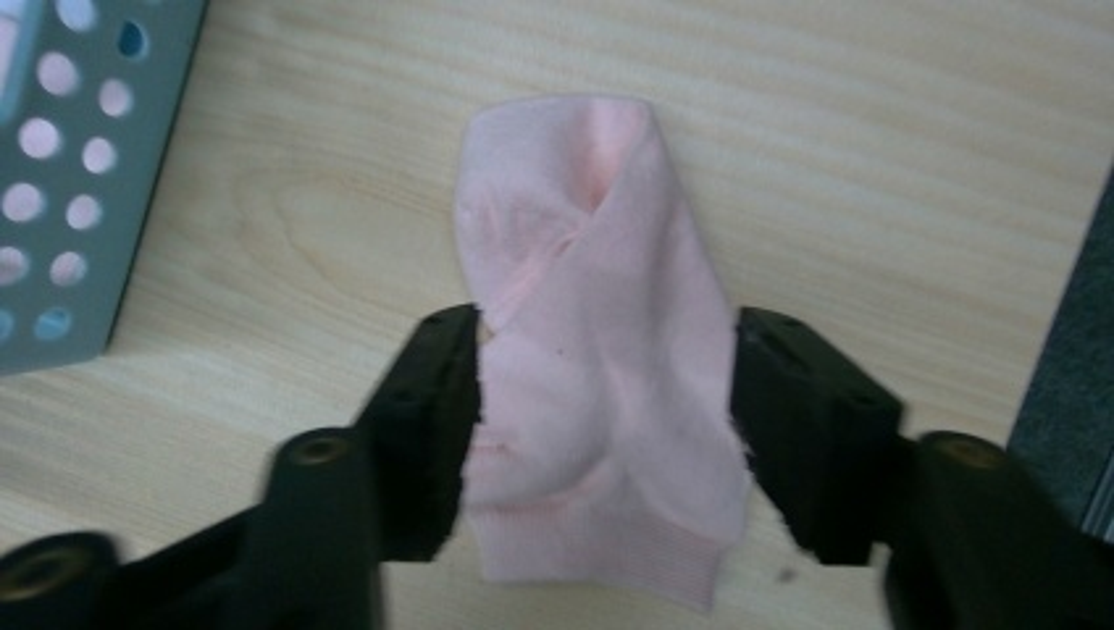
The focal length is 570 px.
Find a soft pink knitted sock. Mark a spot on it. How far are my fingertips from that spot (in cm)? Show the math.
Where the fingertips would meet: pixel (601, 348), depth ≈ 11.2 cm
Soft pink knitted sock: pixel (608, 481), depth ≈ 15.9 cm
Forward = object depth − fingertip depth = 15.9 − 11.2 = 4.7 cm
Right of the fingertips ≈ 0.6 cm
Down from the fingertips ≈ 4.0 cm
Distance = √(forward² + right² + down²) = √(4.7² + 0.6² + 4.0²) = 6.2 cm
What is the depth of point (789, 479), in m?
0.079
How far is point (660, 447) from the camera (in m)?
0.158
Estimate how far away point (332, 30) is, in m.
0.161
